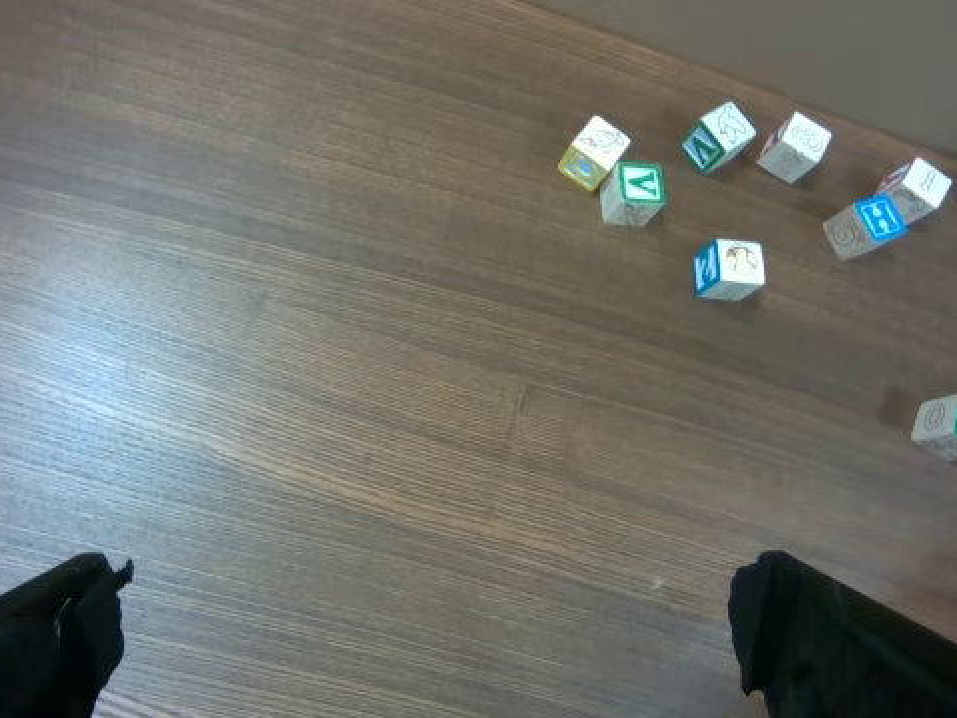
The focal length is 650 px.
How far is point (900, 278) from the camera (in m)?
0.462
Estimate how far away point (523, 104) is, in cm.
45.9
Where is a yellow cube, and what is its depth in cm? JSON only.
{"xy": [601, 142], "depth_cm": 42.3}
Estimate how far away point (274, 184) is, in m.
0.412
